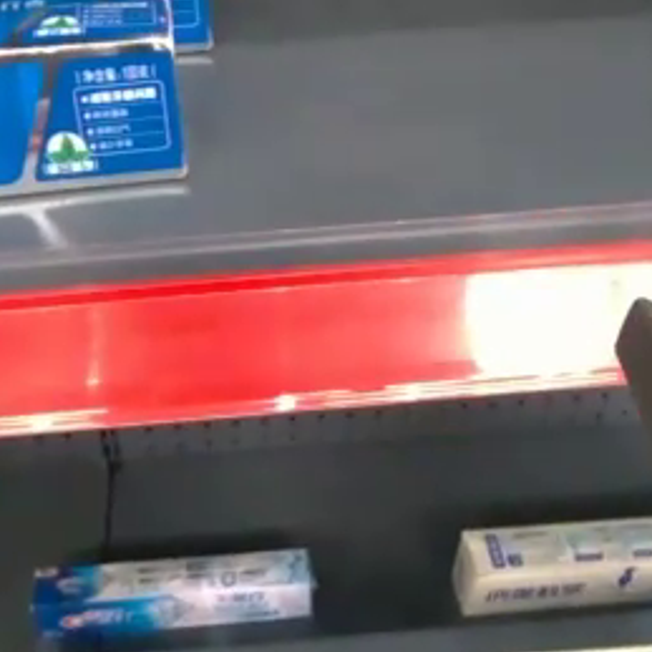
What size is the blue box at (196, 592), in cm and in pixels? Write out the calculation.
Real size: about 21.0 cm
Opposite edges: (33, 605), (314, 584)
Size in the image = sqrt((314 - 33)^2 + (605 - 584)^2) = 282 px
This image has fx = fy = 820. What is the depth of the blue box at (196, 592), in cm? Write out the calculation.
Distance from the camera = focal length * real size / size in the image = 820 * 21.0 / 282 = 61.1 cm
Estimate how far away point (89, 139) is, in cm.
25.2
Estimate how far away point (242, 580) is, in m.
0.616
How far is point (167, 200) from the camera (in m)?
0.254
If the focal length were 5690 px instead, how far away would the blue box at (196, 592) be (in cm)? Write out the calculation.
Distance from the camera = focal length * real size / size in the image = 5690 * 21.0 / 282 = 423.7 cm
